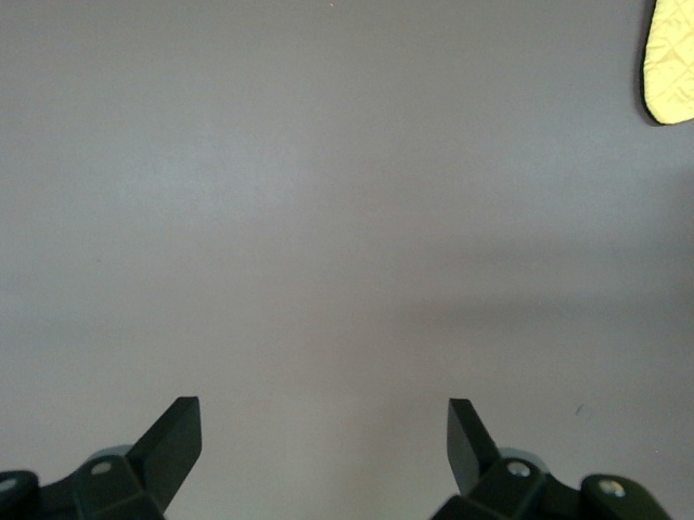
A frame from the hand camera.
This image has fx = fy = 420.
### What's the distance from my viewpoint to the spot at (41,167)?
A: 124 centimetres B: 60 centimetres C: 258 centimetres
B: 60 centimetres

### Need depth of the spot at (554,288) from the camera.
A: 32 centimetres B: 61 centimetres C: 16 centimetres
B: 61 centimetres

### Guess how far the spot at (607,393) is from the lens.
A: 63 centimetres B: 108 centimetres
A: 63 centimetres

